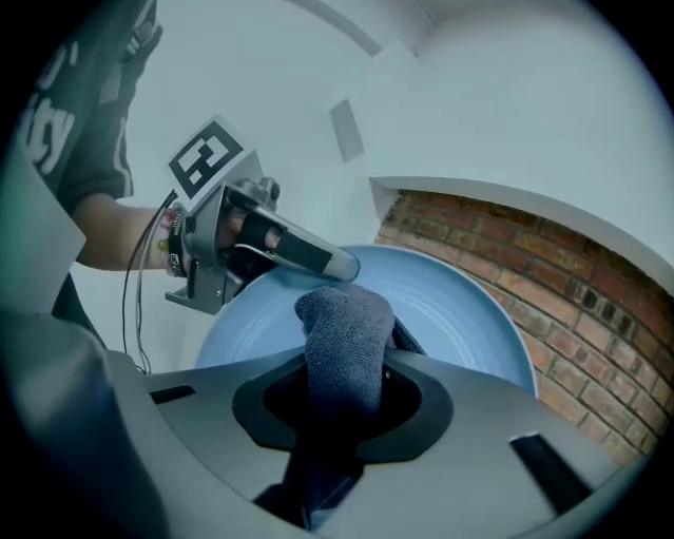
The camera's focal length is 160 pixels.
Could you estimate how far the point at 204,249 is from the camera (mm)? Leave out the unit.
93
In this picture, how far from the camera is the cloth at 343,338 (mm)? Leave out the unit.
76
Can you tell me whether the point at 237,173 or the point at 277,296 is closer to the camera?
point at 237,173
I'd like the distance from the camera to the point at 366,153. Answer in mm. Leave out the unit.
532
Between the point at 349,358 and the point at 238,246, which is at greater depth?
point at 238,246
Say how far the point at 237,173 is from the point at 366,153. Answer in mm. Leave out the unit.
609
